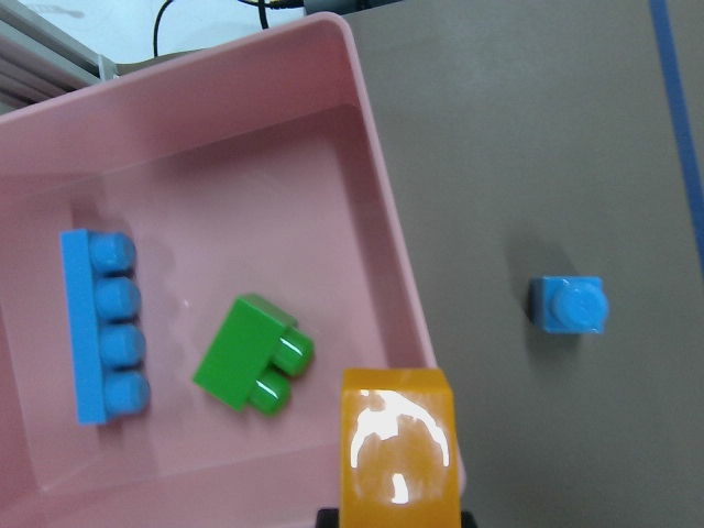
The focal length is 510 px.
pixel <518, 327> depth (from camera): 329 millimetres
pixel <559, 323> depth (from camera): 283 millimetres
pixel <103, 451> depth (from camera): 369 millimetres
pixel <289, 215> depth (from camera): 353 millimetres
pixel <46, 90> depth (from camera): 332 millimetres
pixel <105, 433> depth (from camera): 369 millimetres
